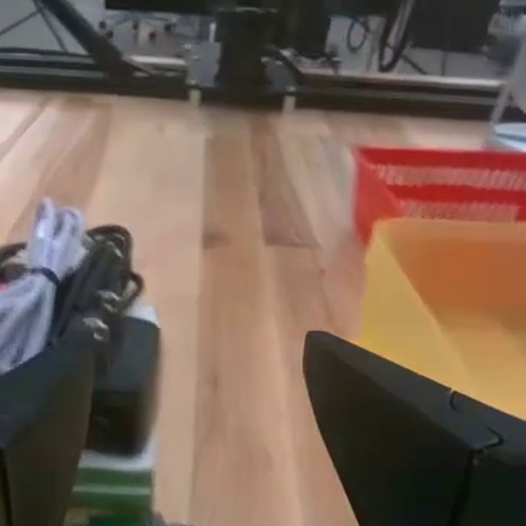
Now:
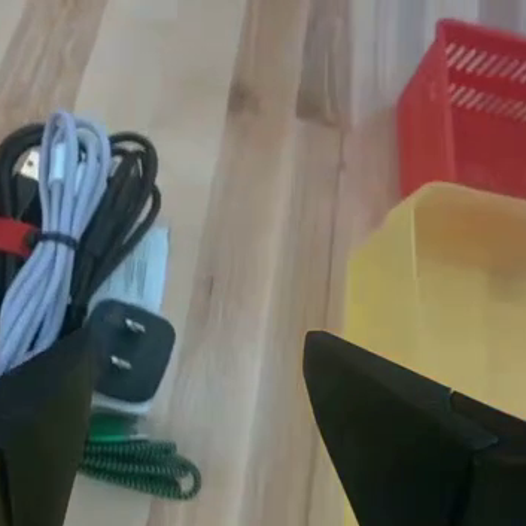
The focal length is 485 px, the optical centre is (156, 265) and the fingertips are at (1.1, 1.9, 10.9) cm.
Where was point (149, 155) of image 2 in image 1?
[127, 240]
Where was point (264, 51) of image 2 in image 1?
[225, 209]
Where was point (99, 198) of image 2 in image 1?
[78, 258]
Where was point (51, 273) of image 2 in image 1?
[29, 288]
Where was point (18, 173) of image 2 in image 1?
[7, 264]
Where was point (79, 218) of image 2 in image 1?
[59, 262]
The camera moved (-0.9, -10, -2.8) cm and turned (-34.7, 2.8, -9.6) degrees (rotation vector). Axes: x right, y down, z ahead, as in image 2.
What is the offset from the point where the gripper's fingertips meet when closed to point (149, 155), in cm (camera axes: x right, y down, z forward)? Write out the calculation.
In image 1: (127, 240)
Lens distortion: small
Corrected for the turn = (127, 240) rotated by (34.7, -2.8, 9.6) degrees = (127, -117)
Disparity in y = -117 - 155 = -272 px
Pixels from centre = -117 - 265 = -382 px
Depth = (focal length · move down - pixels from centre · move ahead) / disparity = (485 · (-10) - (-382) · (-2.8)) / (-272) = (-4850 - 1069.6) / (-272) = -5919.6 / (-272) = 21.8 cm
Right of the camera = (x - centre x) · depth / focal length = (149 - 156) · 21.8 / 485 = -0.3 cm
Down from the camera = (y - centre y) · depth / focal length = (155 - 265) · 21.8 / 485 = -4.9 cm
Offset = (right, down, depth) - fingertips = (-0.3, -4.9, 21.8) - (1.1, 1.9, 10.9) = (-1.4, -6.8, 10.9) cm
Would closing now pinch that exact spot? no
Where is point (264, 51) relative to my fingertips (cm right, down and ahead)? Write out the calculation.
In image 1: (225, 209)
Lens distortion: small
Corrected for the turn = (225, 209) rotated by (34.7, -2.8, 9.6) degrees = (259, -140)
Disparity in y = -140 - 51 = -191 px
Pixels from centre = -140 - 265 = -405 px
Depth = (focal length · move down - pixels from centre · move ahead) / disparity = (485 · (-10) - (-405) · (-2.8)) / (-191) = (-4850 - 1134) / (-191) = -5984 / (-191) = 31.3 cm
Right of the camera = (x - centre x) · depth / focal length = (264 - 156) · 31.3 / 485 = 7.0 cm
Down from the camera = (y - centre y) · depth / focal length = (51 - 265) · 31.3 / 485 = -13.8 cm
Offset = (right, down, depth) - fingertips = (7.0, -13.8, 31.3) - (1.1, 1.9, 10.9) = (5.9, -15.7, 20.4) cm
Would closing now pinch that exact spot? no
